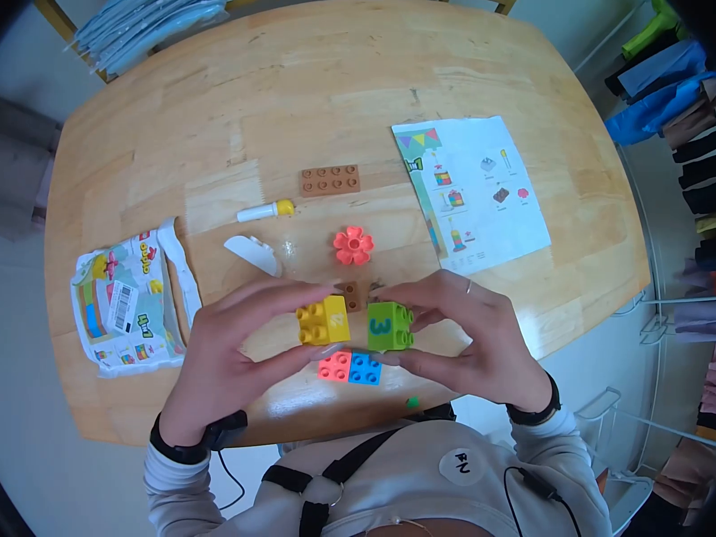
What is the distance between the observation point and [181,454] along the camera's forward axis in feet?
0.534

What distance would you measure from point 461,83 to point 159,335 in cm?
54.4

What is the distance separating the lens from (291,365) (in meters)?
0.174

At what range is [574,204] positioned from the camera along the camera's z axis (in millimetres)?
327

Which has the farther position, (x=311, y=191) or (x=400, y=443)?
(x=311, y=191)

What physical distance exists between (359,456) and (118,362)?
308 mm

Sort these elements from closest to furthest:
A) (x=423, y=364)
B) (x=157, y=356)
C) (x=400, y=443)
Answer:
(x=423, y=364) < (x=400, y=443) < (x=157, y=356)

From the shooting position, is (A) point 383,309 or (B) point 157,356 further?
(B) point 157,356

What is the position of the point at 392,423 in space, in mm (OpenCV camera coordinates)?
(43, 186, 291)

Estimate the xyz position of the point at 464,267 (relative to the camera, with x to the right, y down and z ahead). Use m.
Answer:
(0.124, -0.001, 0.304)

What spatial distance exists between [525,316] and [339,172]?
11.42 inches

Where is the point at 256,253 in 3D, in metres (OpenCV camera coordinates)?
(-0.099, -0.016, 0.257)

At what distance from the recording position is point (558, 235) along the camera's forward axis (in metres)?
0.317

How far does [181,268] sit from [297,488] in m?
0.264

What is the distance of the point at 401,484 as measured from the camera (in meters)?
0.162

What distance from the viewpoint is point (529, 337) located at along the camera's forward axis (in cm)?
30.3

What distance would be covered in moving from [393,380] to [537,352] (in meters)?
0.203

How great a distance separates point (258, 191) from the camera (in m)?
0.294

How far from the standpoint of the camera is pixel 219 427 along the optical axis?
0.665ft

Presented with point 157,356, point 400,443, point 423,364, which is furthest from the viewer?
point 157,356

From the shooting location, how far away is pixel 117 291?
234mm

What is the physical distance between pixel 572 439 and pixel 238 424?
1.219 ft

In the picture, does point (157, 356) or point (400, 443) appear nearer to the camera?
point (400, 443)
